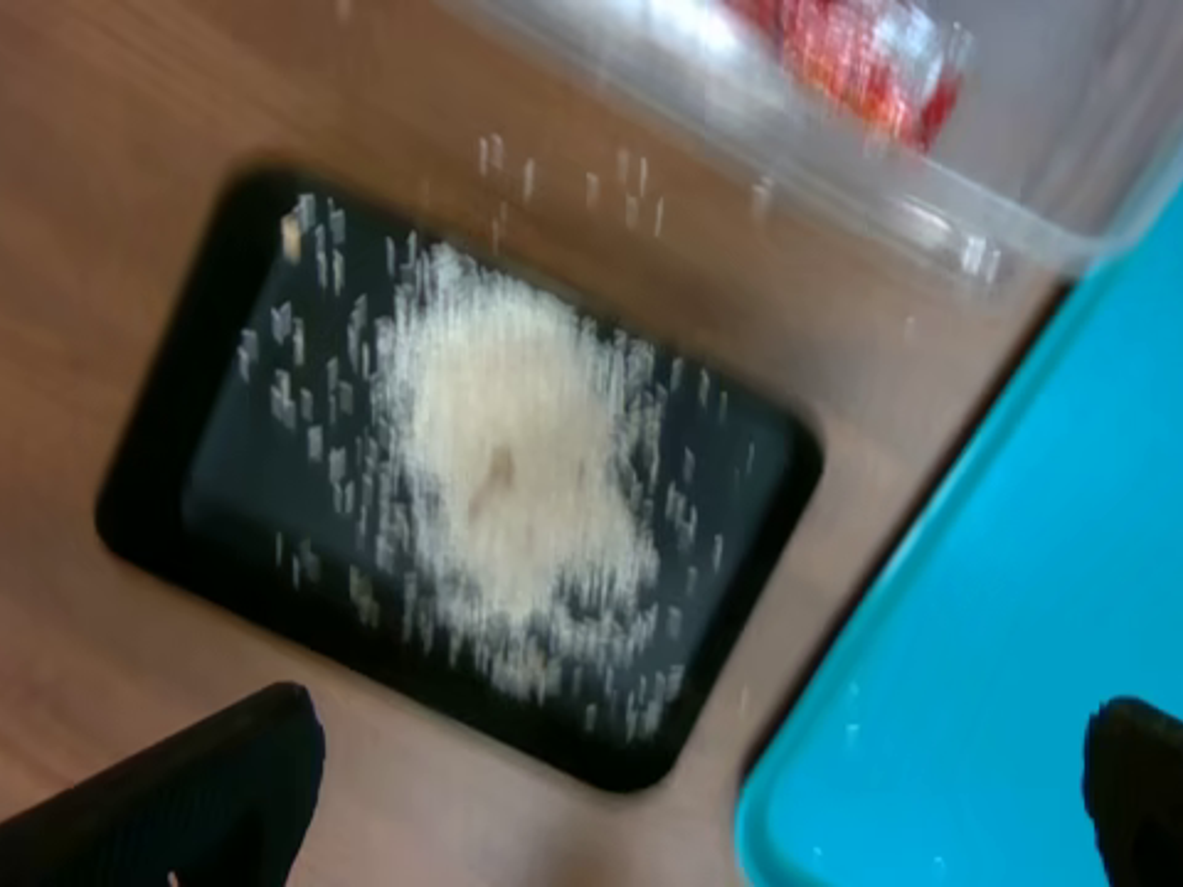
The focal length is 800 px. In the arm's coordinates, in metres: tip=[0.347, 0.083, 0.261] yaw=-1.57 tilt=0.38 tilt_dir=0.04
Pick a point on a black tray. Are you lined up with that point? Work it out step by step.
Black tray: at (220, 516)
Spot straight below the gripper: (719, 479)
Offset right in the image ~ -0.232 m
Offset up in the image ~ -0.020 m
Image right, in the arm's axes = (cos(yaw), sin(yaw)) = (cos(-1.57), sin(-1.57)) = (0.001, -1.000)
Image up, in the arm's axes = (-sin(yaw), cos(yaw)) = (1.000, 0.001)
Move = offset right * image right + offset up * image up = -0.232 * (0.001, -1.000) + (-0.020) * (1.000, 0.001) = (-0.020, 0.232) m
New position = tip + move = (0.347, 0.083) + (-0.020, 0.232) = (0.327, 0.315) m
Length of the move = sqrt((-0.020)**2 + 0.232**2) = 0.233 m
Lined up (within 0.02 m)? 0.233 >= 0.02, so no
